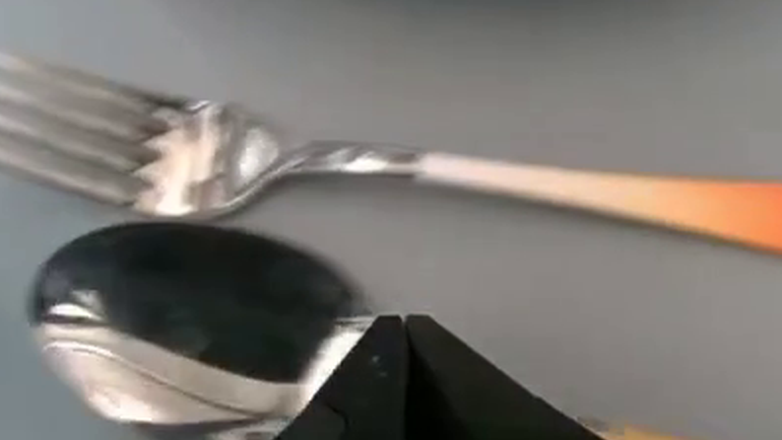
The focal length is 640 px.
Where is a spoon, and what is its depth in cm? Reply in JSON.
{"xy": [186, 334], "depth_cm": 11.2}
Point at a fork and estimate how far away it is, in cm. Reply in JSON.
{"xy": [381, 166], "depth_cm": 12.6}
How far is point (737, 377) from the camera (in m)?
0.109
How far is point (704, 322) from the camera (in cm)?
11.3
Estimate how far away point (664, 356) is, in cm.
11.2
